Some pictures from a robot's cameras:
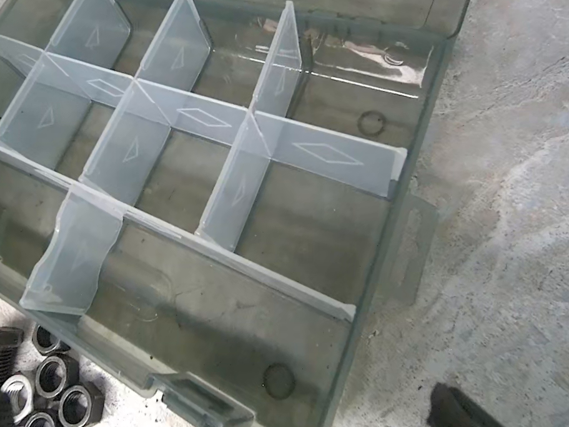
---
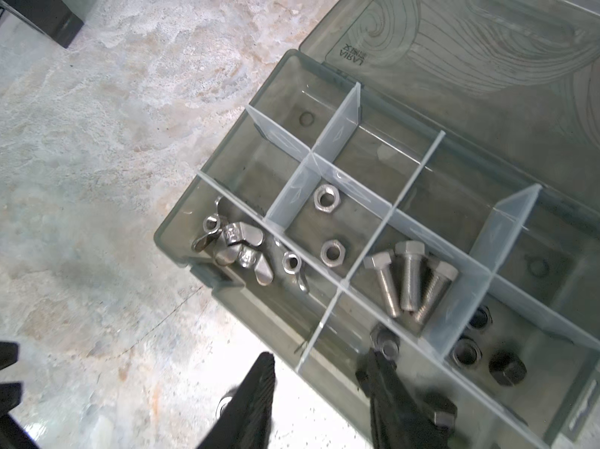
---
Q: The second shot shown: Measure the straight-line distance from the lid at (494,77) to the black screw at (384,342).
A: The distance of the lid at (494,77) from the black screw at (384,342) is about 24.8 cm.
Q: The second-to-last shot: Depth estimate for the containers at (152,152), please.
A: The camera is separated from the containers at (152,152) by 25.6 cm.
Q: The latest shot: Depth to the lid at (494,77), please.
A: The camera's distance to the lid at (494,77) comes out to 22.5 cm.
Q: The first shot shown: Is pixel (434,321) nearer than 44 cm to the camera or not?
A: yes
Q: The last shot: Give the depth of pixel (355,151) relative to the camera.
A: By my estimate, pixel (355,151) is 24.1 cm from the camera.
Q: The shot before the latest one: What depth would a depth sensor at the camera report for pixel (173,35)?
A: In camera coordinates, pixel (173,35) has a depth of 23.5 cm.
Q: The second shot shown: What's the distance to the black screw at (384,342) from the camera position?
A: Relative to the camera, the black screw at (384,342) sits at a depth of 19.4 cm.
